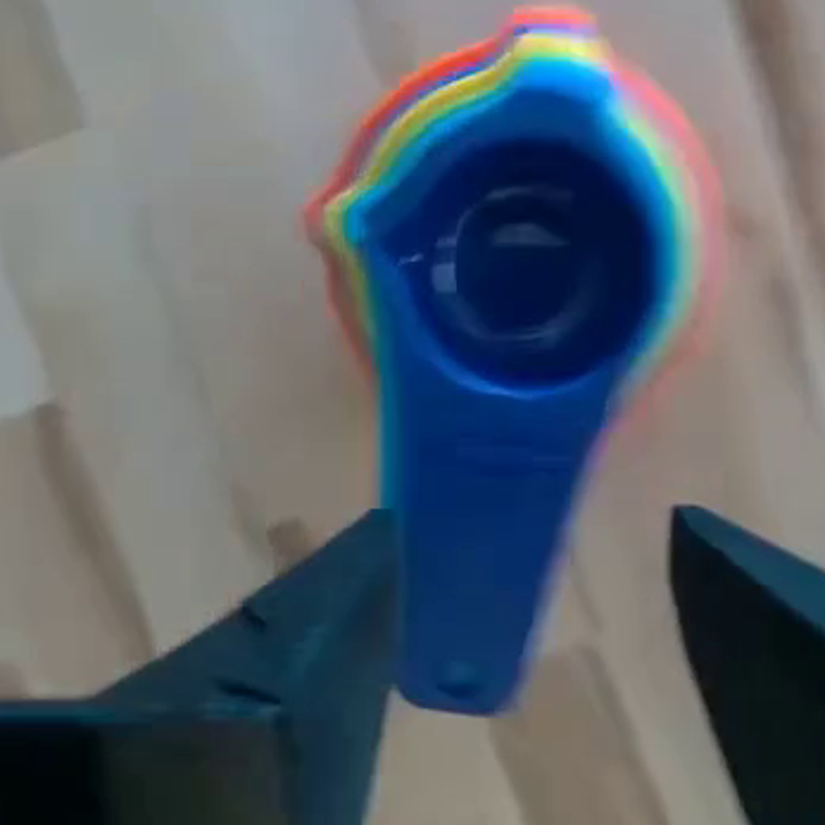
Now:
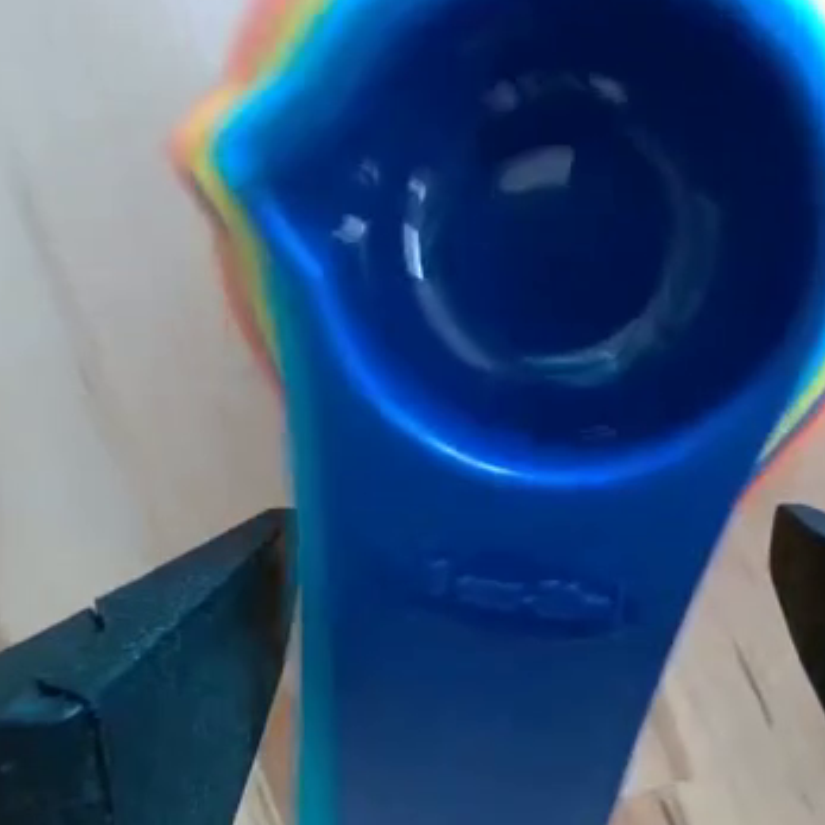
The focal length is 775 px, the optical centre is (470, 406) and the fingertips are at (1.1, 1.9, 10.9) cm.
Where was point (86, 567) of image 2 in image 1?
[182, 491]
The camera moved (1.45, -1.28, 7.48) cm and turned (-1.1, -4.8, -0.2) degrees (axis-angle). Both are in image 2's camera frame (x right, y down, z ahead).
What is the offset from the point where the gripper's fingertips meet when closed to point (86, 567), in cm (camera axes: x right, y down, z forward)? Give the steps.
Match in image 1: (182, 491)
Lens distortion: small
Without the rotation = (182, 491) rotated by (1.1, 4.8, 0.2) degrees = (254, 473)
Shift in x = 254 - 86 = 168 px
Pixels from centre = 254 - 470 = -216 px
Depth = (focal length * move right - pixels from centre * move ahead) / shift = (775 * 1.45 - (-216) * 7.48) / 168 = (1123.75 - (-1615.68)) / 168 = 2739.43 / 168 = 16.3 cm
Right of the camera = (x - centre x) * depth / focal length = (86 - 470) * 16.3 / 775 = -8.1 cm
Down from the camera = (y - centre y) * depth / focal length = (567 - 406) * 16.3 / 775 = 3.4 cm
Offset = (right, down, depth) - fingertips = (-8.1, 3.4, 16.3) - (1.1, 1.9, 10.9) = (-9.2, 1.5, 5.4) cm
If I closed now, would that point be between the fingertips? no
